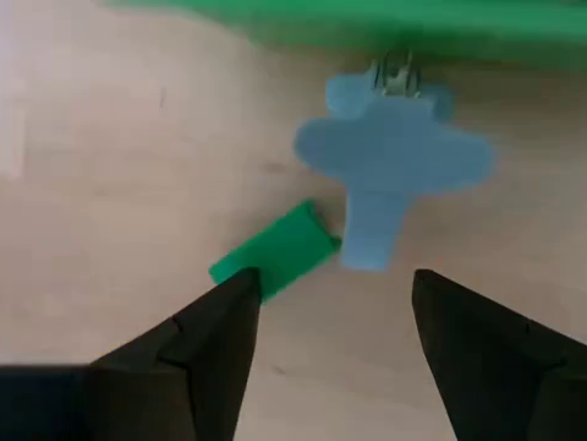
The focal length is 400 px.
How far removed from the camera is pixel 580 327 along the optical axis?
4.45 inches

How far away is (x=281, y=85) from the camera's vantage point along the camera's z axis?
0.391 ft

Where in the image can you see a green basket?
(405, 30)

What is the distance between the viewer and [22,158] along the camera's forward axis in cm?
13.5

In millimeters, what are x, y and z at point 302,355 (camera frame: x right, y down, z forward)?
(3, 43, 127)

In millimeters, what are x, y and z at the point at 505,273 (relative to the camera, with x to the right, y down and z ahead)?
(63, 16, 115)

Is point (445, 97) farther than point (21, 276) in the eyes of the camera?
No

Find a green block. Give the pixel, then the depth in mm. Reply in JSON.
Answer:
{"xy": [270, 266], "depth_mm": 120}

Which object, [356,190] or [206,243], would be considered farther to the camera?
[206,243]

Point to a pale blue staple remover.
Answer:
[389,154]

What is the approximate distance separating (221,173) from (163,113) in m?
0.027

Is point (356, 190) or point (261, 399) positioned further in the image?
point (261, 399)

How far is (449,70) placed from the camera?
0.112 meters

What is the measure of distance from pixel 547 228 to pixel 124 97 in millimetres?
135

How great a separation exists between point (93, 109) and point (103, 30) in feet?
0.082

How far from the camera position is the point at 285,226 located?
0.119 meters

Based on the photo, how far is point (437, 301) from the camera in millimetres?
89

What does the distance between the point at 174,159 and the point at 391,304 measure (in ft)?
0.268

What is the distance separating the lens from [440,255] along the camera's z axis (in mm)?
117

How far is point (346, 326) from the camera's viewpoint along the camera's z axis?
124mm
